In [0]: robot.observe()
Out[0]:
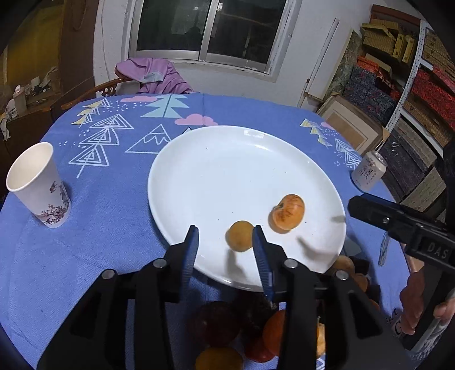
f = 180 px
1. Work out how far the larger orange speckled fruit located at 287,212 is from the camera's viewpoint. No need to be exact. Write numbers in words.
one hundred eighty millimetres
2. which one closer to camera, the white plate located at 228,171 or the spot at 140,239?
the spot at 140,239
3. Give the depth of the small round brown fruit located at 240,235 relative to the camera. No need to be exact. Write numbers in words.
one hundred fifty-eight millimetres
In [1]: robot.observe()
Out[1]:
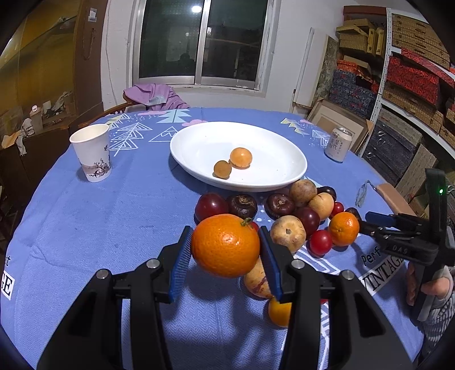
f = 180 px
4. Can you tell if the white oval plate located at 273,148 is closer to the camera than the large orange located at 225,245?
no
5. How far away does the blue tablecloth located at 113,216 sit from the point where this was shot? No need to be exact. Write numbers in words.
one hundred ninety-seven millimetres
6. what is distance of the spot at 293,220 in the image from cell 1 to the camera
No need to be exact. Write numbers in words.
one hundred ninety-one millimetres
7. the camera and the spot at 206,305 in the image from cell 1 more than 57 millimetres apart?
yes
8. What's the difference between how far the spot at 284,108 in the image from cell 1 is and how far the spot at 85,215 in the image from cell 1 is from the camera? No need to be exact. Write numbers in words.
one thousand two hundred ninety millimetres
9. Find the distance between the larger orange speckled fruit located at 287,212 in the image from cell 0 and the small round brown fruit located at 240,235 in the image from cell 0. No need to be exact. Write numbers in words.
sixty millimetres
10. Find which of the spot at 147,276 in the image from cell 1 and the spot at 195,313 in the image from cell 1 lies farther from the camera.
the spot at 195,313 in the image from cell 1
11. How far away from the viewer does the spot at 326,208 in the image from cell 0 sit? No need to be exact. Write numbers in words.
two hundred twenty-five millimetres
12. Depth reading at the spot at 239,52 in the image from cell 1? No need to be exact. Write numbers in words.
one thousand one hundred eighty-two millimetres
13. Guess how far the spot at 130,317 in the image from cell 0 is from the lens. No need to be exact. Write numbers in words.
one hundred six millimetres
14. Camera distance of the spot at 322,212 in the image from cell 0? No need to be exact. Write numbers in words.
two hundred twenty-four millimetres
